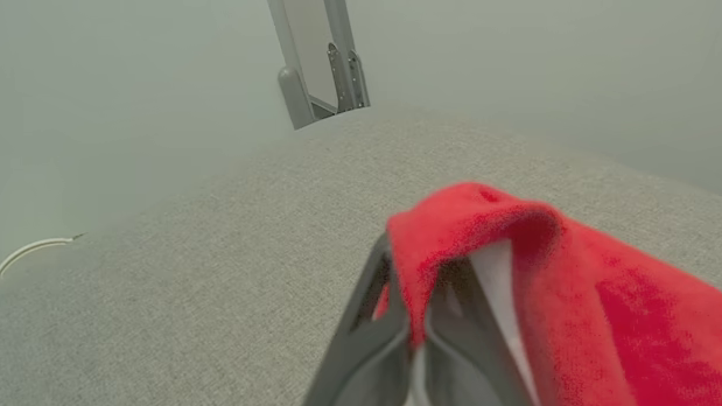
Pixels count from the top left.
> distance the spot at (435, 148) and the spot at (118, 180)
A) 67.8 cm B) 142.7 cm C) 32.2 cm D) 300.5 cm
A) 67.8 cm
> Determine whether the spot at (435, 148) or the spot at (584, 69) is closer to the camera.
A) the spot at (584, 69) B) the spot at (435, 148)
B) the spot at (435, 148)
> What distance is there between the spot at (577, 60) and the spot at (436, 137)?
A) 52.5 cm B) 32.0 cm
B) 32.0 cm
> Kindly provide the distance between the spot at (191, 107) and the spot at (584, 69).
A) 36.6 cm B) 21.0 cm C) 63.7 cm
C) 63.7 cm
